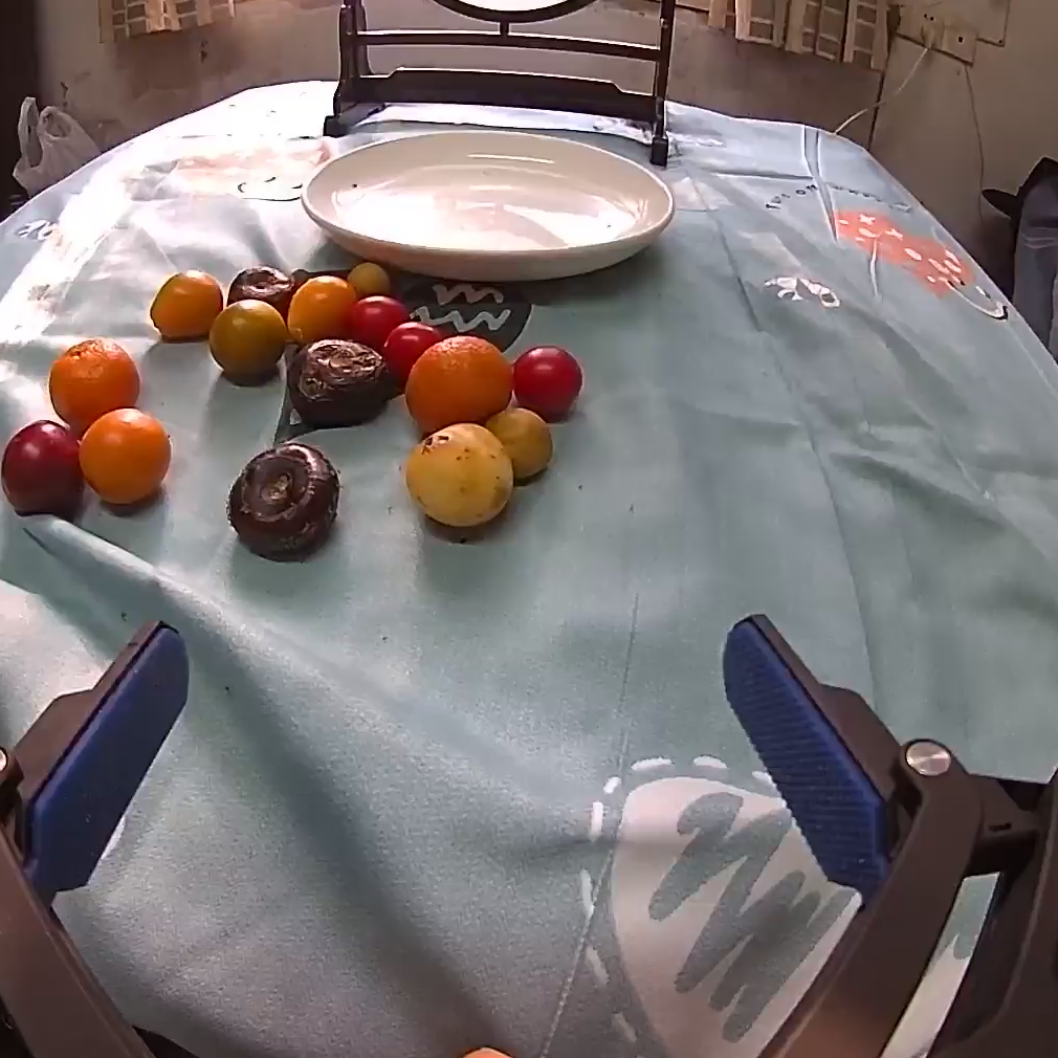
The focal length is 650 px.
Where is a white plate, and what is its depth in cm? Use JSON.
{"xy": [453, 203], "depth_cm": 46.4}
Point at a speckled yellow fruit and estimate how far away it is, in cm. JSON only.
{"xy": [458, 472], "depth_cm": 22.1}
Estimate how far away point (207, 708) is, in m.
0.164
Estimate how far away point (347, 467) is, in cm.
26.2
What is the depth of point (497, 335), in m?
0.336
